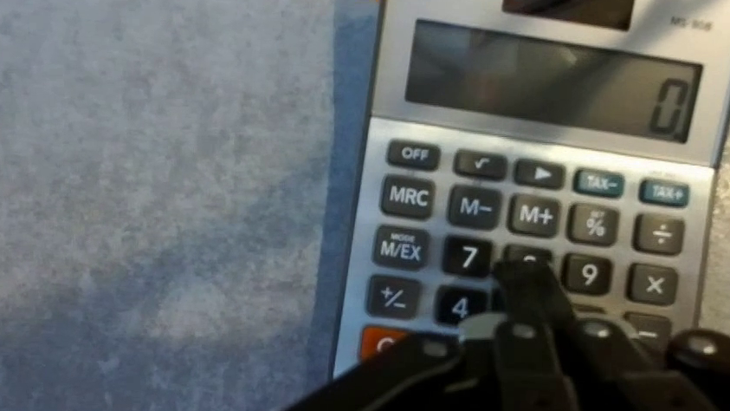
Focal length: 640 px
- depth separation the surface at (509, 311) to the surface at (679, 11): 3.5 cm
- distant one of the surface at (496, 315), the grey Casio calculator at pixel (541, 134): the grey Casio calculator at pixel (541, 134)
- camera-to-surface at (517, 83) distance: 17.8 cm
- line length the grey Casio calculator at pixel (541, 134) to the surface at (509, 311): 6.3 cm
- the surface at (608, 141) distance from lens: 17.8 cm
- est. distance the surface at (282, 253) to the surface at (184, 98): 5.6 cm
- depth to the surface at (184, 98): 19.8 cm
